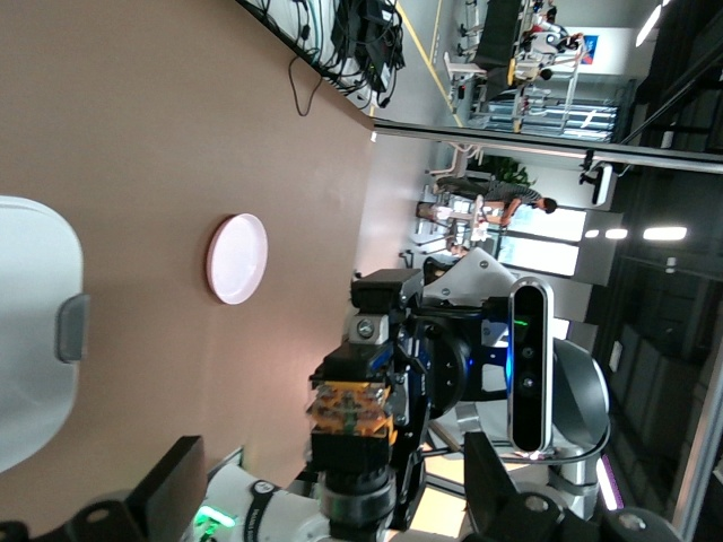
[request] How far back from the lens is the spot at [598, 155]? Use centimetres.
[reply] 121 centimetres
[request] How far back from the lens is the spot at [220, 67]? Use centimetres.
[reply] 75 centimetres
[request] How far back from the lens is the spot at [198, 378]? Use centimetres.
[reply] 87 centimetres
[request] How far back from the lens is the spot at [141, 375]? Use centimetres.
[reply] 72 centimetres
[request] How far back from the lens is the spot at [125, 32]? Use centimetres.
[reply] 58 centimetres
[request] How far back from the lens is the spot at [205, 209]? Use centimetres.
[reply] 79 centimetres
